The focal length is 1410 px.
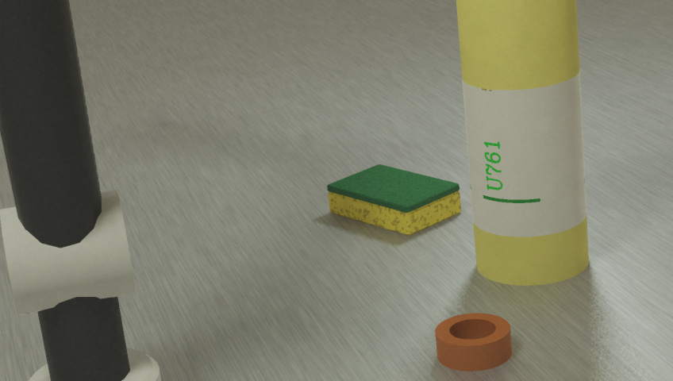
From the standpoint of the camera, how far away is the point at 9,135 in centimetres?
82.4

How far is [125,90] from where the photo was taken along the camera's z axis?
1.753m

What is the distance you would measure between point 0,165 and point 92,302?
0.663 metres

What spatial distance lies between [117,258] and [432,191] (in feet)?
1.332

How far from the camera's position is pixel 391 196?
1.209 metres

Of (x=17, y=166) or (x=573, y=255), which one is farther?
(x=573, y=255)

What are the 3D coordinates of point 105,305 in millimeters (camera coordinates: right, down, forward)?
(-146, 73, 893)

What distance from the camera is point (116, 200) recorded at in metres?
0.882

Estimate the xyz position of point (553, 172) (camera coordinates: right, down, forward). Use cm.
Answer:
(16.1, -1.3, 104.3)

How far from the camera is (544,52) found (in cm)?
101.1

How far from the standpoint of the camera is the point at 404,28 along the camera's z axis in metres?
1.910

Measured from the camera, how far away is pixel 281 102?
1624mm

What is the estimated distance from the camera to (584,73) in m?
1.607

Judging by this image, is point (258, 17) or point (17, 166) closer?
point (17, 166)

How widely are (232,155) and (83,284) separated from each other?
0.594 m

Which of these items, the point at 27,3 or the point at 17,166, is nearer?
the point at 27,3

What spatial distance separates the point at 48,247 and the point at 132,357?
0.119m
